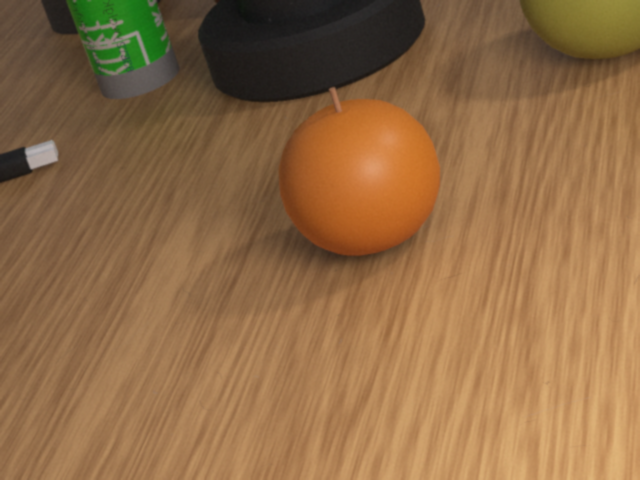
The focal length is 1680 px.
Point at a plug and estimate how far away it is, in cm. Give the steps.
Location: (26, 160)
Opposite edges: (23, 147), (30, 172)
Span in pixels = √((30 − 23)² + (172 − 147)²) = 26 px
Actual span ≈ 1.4 cm
Distance from the camera = focal length × actual span ÷ span in pixels = 1680 × 1.4 ÷ 26 = 90.5 cm
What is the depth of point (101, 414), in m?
0.651
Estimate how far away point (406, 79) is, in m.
0.855
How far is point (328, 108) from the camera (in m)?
0.691
